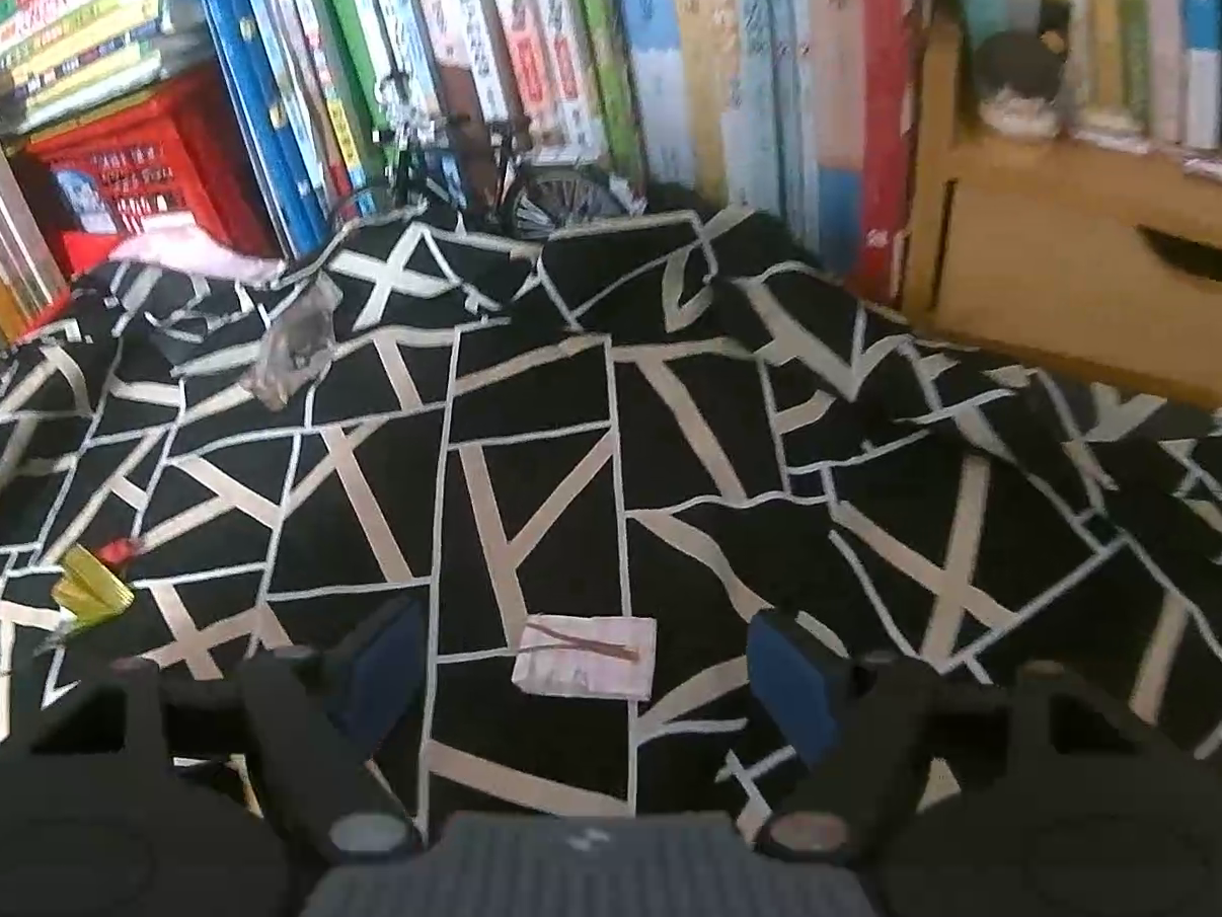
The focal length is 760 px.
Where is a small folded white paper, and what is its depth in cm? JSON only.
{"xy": [588, 658], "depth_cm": 23.8}
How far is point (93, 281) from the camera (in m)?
0.381
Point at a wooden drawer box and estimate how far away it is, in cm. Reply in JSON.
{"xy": [1158, 296], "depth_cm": 23.9}
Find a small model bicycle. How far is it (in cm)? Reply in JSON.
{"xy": [489, 184], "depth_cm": 38.1}
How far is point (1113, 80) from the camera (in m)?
0.243
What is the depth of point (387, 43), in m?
0.338
